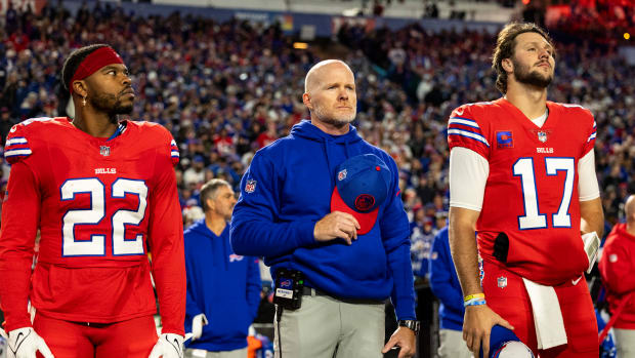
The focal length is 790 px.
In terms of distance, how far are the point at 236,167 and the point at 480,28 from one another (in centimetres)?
2025

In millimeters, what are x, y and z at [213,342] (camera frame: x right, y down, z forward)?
(-761, 1192, 5758)

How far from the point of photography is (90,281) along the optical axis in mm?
3156

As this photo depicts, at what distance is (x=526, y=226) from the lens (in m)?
3.32

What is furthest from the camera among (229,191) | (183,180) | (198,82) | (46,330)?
(198,82)

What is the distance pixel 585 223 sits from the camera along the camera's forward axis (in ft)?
11.6

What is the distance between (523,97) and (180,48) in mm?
18654

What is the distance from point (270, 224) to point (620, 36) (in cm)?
3287

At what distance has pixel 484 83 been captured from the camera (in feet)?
82.3

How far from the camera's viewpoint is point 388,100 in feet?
74.2

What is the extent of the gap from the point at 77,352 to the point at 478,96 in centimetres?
2163

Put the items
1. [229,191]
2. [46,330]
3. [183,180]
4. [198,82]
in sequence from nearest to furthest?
[46,330], [229,191], [183,180], [198,82]

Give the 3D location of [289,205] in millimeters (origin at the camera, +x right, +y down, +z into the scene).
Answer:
(-121, 115, 3389)

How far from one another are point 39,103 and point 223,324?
10.1 meters

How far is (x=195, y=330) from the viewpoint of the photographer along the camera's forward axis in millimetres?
5613

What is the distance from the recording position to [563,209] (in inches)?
132

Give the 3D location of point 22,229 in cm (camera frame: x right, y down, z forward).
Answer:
(-119, 20, 317)

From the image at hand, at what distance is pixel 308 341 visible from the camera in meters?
3.20

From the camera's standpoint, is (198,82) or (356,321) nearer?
(356,321)

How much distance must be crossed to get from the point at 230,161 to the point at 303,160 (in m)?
10.3

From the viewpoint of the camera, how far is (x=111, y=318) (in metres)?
3.16

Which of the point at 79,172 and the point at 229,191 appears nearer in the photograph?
the point at 79,172

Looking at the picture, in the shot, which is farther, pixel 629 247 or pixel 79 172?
pixel 629 247
